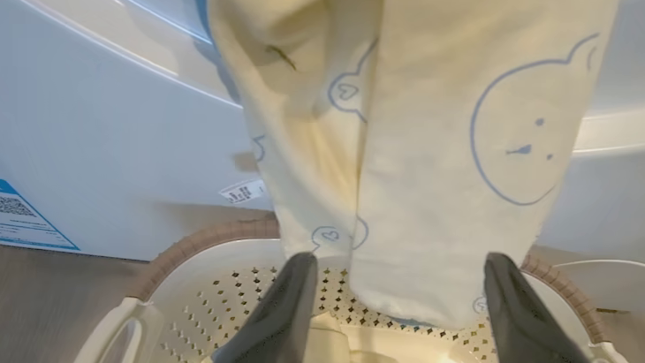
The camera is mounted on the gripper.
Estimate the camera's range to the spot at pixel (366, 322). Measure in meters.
0.378
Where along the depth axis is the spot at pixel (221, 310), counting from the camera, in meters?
0.328
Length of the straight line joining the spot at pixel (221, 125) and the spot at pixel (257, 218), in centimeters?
9.0
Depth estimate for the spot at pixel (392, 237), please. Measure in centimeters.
20.1
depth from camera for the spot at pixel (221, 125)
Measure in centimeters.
21.6
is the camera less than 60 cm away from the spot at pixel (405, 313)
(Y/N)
Y
